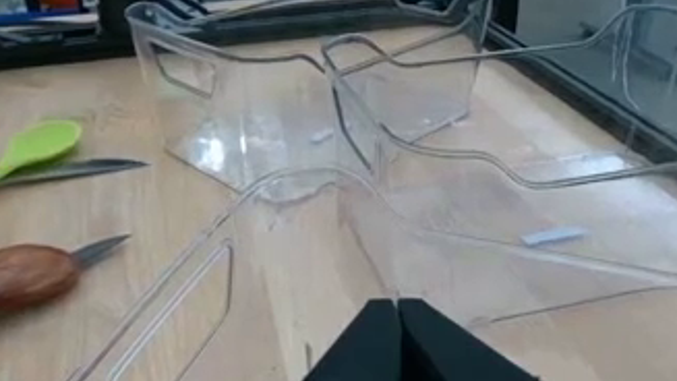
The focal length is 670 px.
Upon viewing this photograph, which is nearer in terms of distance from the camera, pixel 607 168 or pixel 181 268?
pixel 181 268

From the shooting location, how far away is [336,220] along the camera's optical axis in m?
0.431

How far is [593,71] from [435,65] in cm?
17.3

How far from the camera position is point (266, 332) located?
13.39 inches

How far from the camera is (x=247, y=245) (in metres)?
0.408

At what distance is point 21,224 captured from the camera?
1.406 ft

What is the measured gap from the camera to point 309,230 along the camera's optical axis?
0.421m

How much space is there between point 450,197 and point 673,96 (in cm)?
20.3

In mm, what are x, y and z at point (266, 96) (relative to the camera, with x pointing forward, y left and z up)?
(413, 45, 57)

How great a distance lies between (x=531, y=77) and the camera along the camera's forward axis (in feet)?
2.096

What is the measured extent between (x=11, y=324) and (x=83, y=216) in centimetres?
10.7

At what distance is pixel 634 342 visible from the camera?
1.089ft

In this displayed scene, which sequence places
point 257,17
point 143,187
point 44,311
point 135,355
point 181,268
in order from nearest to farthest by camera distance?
point 135,355 → point 44,311 → point 181,268 → point 143,187 → point 257,17

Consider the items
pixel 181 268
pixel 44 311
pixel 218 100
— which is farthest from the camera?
pixel 218 100

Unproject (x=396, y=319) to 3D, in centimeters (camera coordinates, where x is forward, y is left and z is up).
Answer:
(9.4, -0.8, -1.8)

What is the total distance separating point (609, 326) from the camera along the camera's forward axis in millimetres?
342

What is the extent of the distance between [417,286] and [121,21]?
490 mm

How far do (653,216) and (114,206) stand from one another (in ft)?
1.155

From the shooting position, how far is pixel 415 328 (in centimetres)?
9.1

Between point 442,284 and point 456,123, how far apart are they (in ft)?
0.709

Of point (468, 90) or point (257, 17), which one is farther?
point (257, 17)

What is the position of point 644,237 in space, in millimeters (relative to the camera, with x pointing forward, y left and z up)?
(409, -186, -29)

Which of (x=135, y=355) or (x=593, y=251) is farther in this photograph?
(x=593, y=251)
